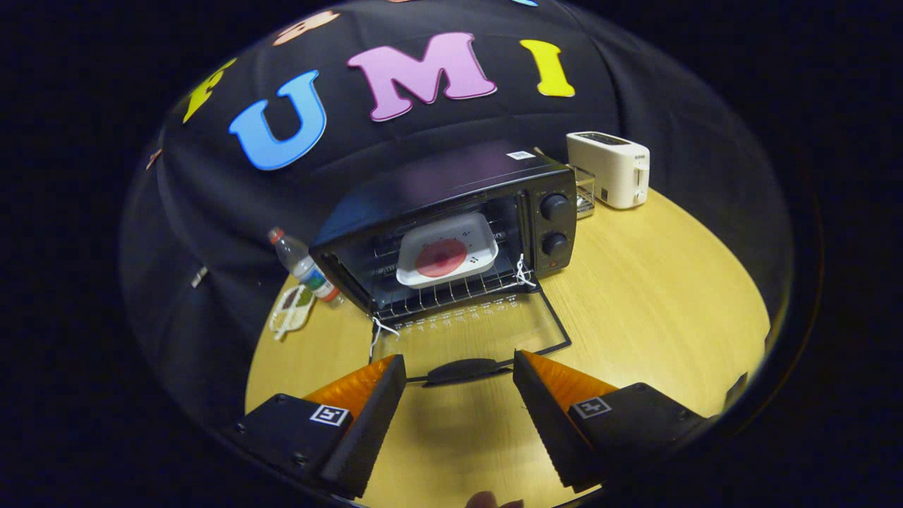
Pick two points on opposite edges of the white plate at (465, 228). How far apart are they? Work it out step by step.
True size ≈ 15.2 cm
Edges: (397, 263), (494, 237)
Apparent size = √((494 − 397)² + (263 − 237)²) = 100 px
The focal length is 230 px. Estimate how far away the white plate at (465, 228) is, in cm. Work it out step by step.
Depth = focal length × true size ÷ apparent size = 230 × 15.2 ÷ 100 = 35.0 cm
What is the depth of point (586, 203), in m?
0.429
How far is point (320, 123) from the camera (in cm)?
43.0
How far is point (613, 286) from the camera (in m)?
0.301
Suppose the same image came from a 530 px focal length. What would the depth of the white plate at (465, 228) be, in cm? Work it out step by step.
Depth = focal length × true size ÷ apparent size = 530 × 15.2 ÷ 100 = 80.6 cm
